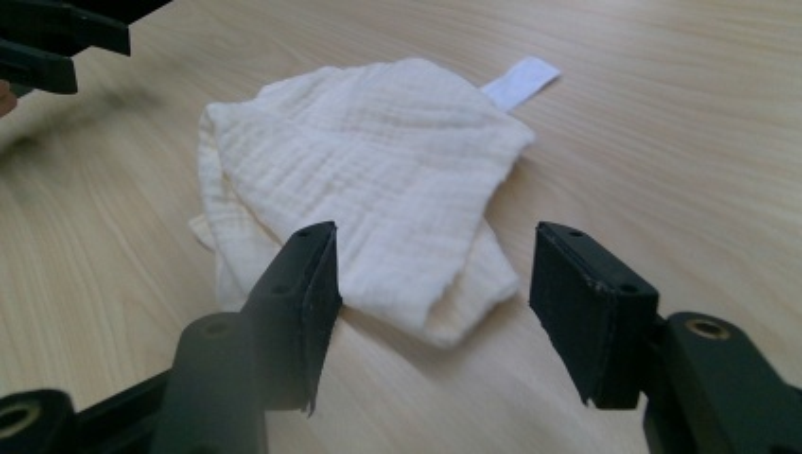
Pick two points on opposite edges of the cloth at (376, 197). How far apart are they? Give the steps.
Actual size ≈ 13.8 cm
Opposite edges: (198, 177), (482, 209)
Size in pixels = √((482 - 198)² + (209 - 177)²) = 286 px
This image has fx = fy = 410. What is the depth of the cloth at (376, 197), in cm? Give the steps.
Depth = focal length · actual size / size in pixels = 410 · 13.8 / 286 = 19.8 cm
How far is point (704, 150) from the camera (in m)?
0.190
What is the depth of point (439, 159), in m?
0.202
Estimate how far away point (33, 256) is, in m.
0.253
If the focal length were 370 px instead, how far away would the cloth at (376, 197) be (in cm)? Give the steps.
Depth = focal length · actual size / size in pixels = 370 · 13.8 / 286 = 17.9 cm
